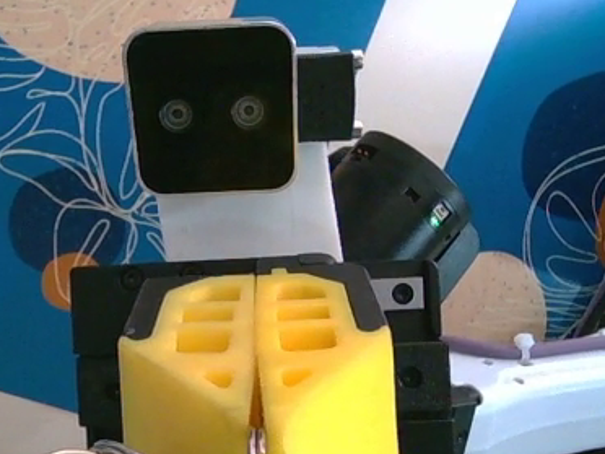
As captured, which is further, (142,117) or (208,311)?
(142,117)

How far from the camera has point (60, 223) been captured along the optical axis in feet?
1.975

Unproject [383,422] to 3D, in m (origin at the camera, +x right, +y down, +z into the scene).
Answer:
(0.014, 0.034, 0.109)

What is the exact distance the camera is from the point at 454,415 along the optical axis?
0.283 metres

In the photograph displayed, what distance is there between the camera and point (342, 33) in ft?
2.075

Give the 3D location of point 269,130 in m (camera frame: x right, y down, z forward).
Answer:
(-0.009, -0.025, 0.173)

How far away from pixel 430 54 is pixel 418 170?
43.7cm

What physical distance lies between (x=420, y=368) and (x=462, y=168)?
0.537m

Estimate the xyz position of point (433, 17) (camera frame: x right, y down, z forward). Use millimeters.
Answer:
(125, -202, 650)

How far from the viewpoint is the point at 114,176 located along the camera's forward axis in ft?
1.990

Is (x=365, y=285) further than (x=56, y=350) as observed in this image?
No

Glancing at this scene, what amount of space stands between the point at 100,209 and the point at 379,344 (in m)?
0.540

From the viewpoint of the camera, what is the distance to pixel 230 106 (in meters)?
0.170

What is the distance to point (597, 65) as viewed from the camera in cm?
69.8

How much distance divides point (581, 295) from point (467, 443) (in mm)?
509

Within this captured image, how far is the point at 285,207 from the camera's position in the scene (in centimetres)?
18.4

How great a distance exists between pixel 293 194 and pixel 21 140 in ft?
1.578

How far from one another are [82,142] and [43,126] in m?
0.038

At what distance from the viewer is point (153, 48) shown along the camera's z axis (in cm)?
16.4

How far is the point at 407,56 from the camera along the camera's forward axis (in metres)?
0.651

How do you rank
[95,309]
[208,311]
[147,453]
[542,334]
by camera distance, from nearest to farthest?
[147,453] < [208,311] < [95,309] < [542,334]

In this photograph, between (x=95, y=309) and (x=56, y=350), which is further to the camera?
(x=56, y=350)

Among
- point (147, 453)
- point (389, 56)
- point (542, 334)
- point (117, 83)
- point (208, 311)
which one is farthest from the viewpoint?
point (542, 334)
